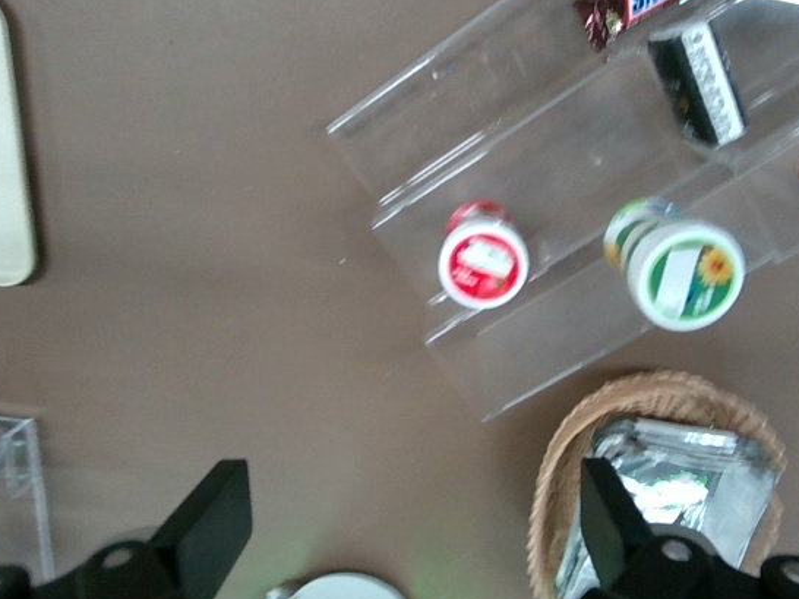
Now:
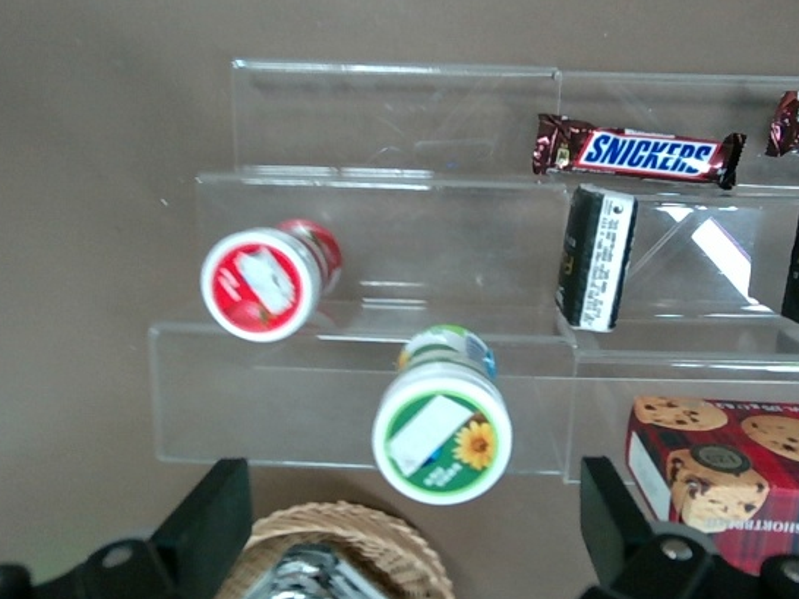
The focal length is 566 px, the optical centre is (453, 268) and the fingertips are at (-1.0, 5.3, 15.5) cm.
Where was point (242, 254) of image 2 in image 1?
[460, 252]
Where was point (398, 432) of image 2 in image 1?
[658, 291]
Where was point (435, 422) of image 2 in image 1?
[678, 271]
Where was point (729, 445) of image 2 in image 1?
out of view
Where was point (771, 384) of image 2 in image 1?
out of view
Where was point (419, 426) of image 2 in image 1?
[669, 280]
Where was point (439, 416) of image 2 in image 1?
[678, 265]
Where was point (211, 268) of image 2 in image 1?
[446, 275]
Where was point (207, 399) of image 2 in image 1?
[489, 363]
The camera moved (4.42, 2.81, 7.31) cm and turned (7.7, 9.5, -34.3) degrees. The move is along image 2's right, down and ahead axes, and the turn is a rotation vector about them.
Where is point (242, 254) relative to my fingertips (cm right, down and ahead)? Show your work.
Match in image 1: (460, 252)
Lens distortion: small
With the camera's turn undone = (460, 252) rotated by (-7.7, -9.5, 34.3) degrees = (356, 303)
Shift in x = 356 - 242 = 114 px
Pixels from centre = 356 - 453 = -97 px
Depth = (focal length · move right - pixels from centre · move ahead) / shift = (566 · 4.42 - (-97) · 7.31) / 114 = (2501.72 - (-709.07)) / 114 = 3210.79 / 114 = 28.2 cm
Right of the camera = (x - centre x) · depth / focal length = (242 - 453) · 28.2 / 566 = -10.5 cm
Down from the camera = (y - centre y) · depth / focal length = (254 - 268) · 28.2 / 566 = -0.7 cm
Offset = (right, down, depth) - fingertips = (-10.5, -0.7, 28.2) - (-1.0, 5.3, 15.5) = (-9.5, -6.0, 12.7) cm
Between the fingers? no
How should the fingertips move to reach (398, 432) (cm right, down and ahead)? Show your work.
Match in image 1: (658, 291)
Lens distortion: small
With the camera's turn undone = (658, 291) rotated by (-7.7, -9.5, 34.3) degrees = (497, 445)
Shift in x = 497 - 398 = 99 px
Pixels from centre = 497 - 453 = 44 px
Depth = (focal length · move right - pixels from centre · move ahead) / shift = (566 · 4.42 - 44 · 7.31) / 99 = (2501.72 - 321.64) / 99 = 2180.08 / 99 = 22.0 cm
Right of the camera = (x - centre x) · depth / focal length = (398 - 453) · 22.0 / 566 = -2.1 cm
Down from the camera = (y - centre y) · depth / focal length = (432 - 268) · 22.0 / 566 = 6.4 cm
Offset = (right, down, depth) - fingertips = (-2.1, 6.4, 22.0) - (-1.0, 5.3, 15.5) = (-1.1, 1.1, 6.5) cm
Between the fingers? no
